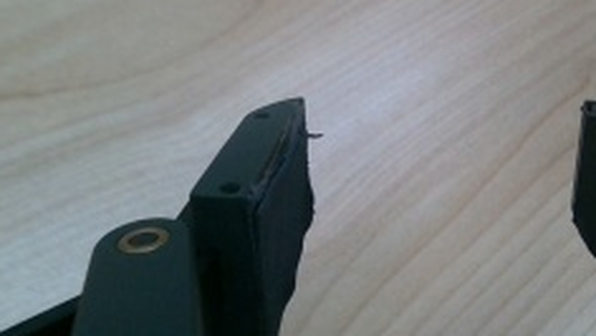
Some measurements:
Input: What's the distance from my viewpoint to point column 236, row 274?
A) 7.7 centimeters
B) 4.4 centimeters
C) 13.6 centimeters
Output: A
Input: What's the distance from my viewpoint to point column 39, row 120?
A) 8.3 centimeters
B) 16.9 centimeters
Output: B
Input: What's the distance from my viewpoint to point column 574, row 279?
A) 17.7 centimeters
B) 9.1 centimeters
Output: A
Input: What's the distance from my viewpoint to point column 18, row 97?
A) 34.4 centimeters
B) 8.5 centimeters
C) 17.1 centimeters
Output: C
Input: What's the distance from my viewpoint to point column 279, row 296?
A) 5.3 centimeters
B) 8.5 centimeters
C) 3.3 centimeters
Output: B
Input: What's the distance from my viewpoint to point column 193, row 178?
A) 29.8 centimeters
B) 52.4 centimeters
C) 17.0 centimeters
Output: C
